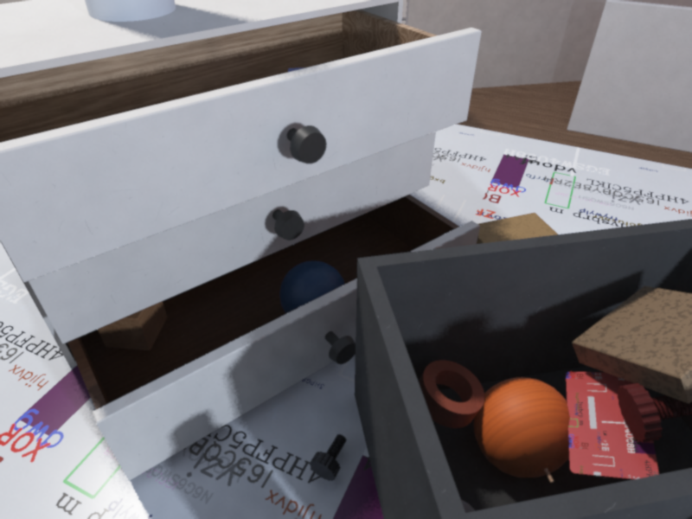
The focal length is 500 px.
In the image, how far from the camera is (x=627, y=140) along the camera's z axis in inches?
99.66

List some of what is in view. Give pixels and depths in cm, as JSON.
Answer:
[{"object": "bolt", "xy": [327, 460], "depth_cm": 40.4}, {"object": "card", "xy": [604, 430], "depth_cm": 36.6}, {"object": "box", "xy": [644, 342], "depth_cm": 35.8}]

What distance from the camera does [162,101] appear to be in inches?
19.66

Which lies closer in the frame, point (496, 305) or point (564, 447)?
point (564, 447)

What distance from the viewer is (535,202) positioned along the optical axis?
736 mm

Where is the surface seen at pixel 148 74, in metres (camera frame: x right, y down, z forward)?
(-0.189, -0.176, 0.478)

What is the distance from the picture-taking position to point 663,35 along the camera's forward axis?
221.7cm

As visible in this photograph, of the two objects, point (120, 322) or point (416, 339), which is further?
point (120, 322)

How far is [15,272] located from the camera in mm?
614

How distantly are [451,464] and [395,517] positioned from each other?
99 millimetres

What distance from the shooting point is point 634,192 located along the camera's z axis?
0.76 meters

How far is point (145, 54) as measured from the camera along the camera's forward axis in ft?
1.53

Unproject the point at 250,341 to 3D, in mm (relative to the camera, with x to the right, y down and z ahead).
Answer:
(-78, 67, 411)

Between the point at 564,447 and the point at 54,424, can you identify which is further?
the point at 54,424

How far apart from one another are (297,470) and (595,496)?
25.3 cm

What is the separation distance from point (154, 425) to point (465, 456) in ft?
0.84

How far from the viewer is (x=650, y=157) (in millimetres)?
2399

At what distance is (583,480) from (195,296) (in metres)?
0.42
